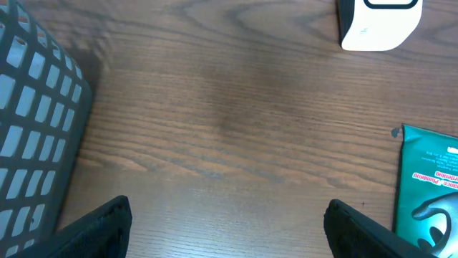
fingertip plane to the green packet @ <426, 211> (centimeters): 14
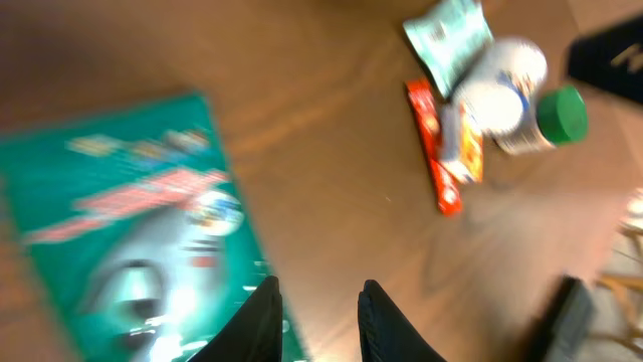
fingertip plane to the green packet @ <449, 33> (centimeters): 34
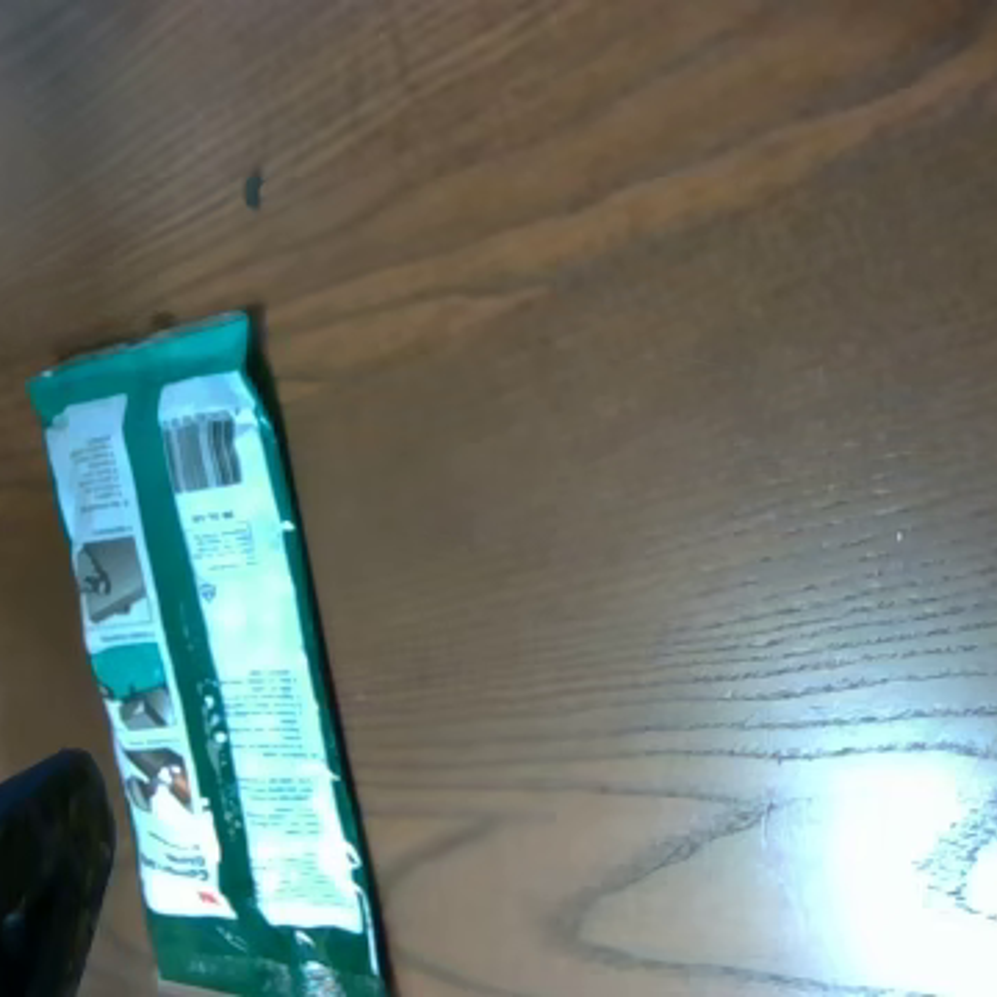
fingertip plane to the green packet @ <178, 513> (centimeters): 27
